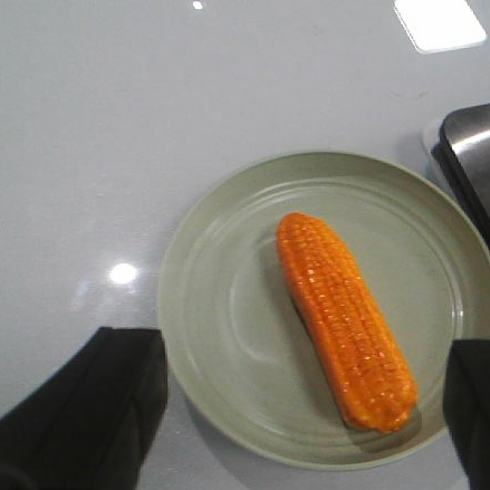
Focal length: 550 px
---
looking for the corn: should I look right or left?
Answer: right
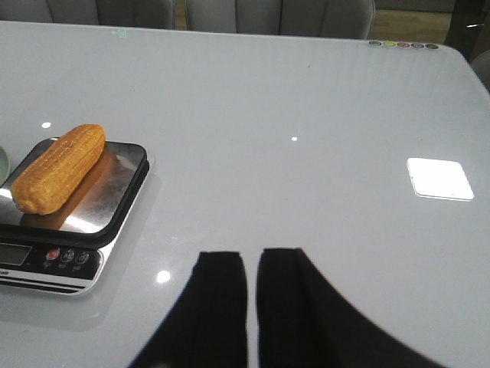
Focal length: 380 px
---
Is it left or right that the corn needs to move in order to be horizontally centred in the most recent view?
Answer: right
